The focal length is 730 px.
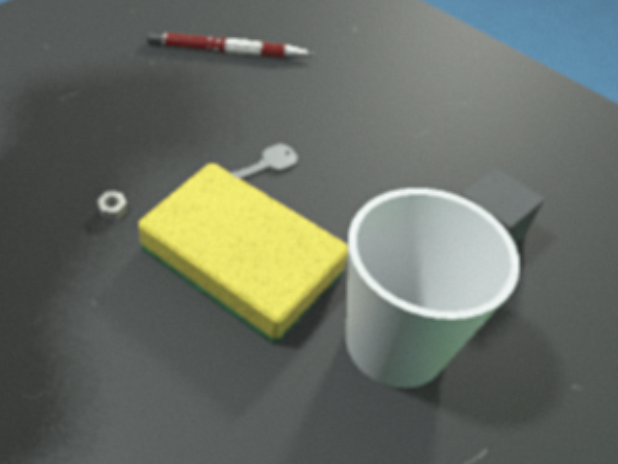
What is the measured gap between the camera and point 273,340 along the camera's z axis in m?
0.418

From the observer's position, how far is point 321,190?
0.503m

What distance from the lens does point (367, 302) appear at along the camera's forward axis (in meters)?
0.361

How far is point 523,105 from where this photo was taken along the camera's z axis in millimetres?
581

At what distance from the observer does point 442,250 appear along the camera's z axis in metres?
0.411

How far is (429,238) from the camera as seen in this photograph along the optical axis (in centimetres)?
40.9

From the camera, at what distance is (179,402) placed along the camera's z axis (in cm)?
39.1

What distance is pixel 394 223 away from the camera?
1.312 ft

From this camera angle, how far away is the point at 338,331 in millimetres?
433
